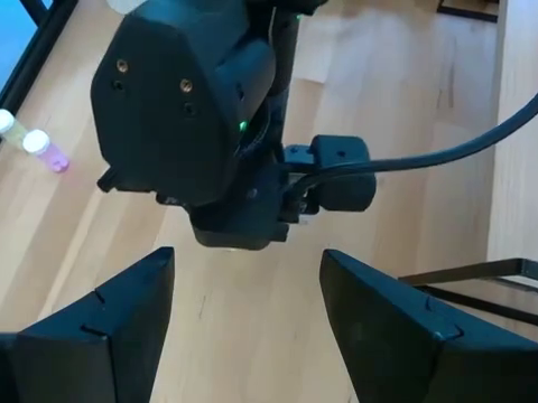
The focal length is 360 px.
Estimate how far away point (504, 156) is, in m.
0.271
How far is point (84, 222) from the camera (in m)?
0.430
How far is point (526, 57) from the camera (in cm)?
29.7
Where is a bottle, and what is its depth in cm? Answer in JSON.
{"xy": [39, 147], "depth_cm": 39.5}
